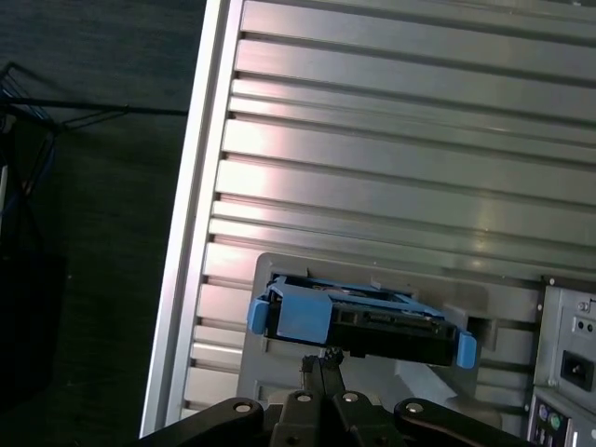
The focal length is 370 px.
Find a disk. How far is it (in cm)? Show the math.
Pixel: (358, 321)
Endpoints: (250, 304), (475, 339)
Apparent size = √((475 − 250)² + (339 − 304)²) = 228 px
Actual size ≈ 11.4 cm
Distance = focal length × actual size / apparent size = 370 × 11.4 / 228 = 18.5 cm
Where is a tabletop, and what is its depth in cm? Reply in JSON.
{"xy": [391, 158], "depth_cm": 35.1}
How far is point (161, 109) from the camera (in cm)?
119.6
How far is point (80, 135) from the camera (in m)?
1.205
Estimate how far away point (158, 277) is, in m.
1.182
